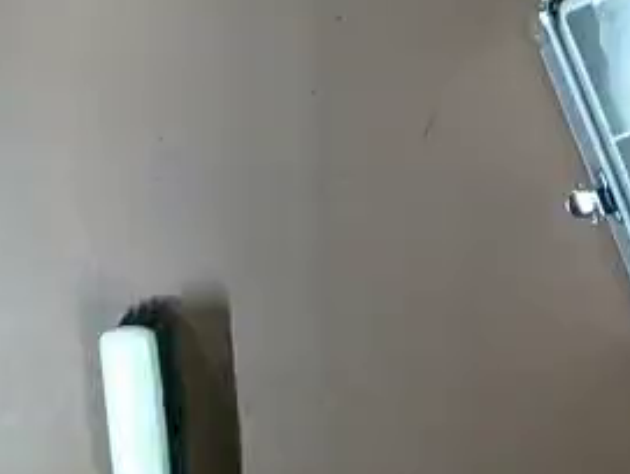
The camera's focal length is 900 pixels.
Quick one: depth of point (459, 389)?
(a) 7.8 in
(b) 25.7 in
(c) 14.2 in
(b)
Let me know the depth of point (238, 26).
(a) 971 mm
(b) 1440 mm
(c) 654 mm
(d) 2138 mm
(c)
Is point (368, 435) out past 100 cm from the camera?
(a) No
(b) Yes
(a)
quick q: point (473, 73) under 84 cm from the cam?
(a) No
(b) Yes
(b)
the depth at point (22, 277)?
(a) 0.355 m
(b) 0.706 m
(b)
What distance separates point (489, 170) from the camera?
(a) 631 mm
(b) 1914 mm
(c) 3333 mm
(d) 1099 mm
(a)
